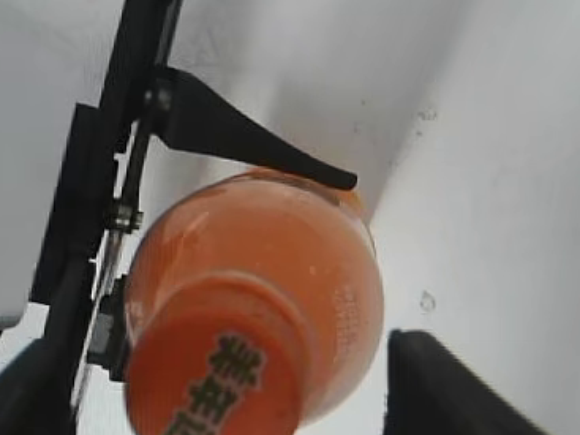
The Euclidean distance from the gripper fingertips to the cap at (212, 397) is 0.3 cm.
